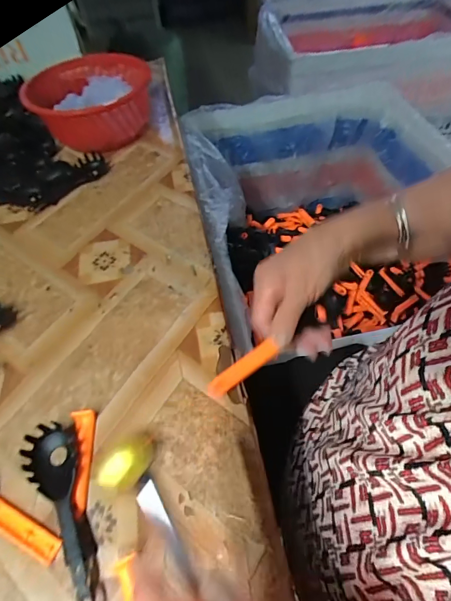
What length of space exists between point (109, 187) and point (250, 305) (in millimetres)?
345

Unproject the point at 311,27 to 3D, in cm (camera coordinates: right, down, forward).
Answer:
(48.9, -154.7, 205.6)

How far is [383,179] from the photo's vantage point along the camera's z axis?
4.150 feet

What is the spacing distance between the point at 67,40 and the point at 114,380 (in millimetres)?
663

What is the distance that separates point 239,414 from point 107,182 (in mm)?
370

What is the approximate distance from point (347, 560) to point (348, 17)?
2.492 m

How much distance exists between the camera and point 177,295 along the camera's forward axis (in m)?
0.376

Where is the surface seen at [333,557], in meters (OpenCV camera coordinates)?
(0.075, 0.178, 0.251)

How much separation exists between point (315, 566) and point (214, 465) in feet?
0.375

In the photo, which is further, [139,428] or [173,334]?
[173,334]

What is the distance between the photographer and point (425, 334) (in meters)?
0.215

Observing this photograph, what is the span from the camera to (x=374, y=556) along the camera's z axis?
0.709ft

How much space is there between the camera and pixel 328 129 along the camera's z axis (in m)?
1.189

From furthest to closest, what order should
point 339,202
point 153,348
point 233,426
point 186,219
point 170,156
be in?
point 339,202
point 170,156
point 186,219
point 153,348
point 233,426

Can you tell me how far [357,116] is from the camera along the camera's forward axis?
1.187m

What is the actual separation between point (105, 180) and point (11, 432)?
1.117 ft

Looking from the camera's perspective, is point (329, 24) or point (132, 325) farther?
point (329, 24)

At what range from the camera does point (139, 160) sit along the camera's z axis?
53.4cm

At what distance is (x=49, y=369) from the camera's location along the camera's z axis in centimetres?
33.5

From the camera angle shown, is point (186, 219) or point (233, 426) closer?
point (233, 426)

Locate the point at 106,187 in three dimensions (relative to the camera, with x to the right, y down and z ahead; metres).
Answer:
(-0.162, -0.154, 0.493)

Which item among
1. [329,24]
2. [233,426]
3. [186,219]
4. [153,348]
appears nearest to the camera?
[233,426]

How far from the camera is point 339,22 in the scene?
1.961m
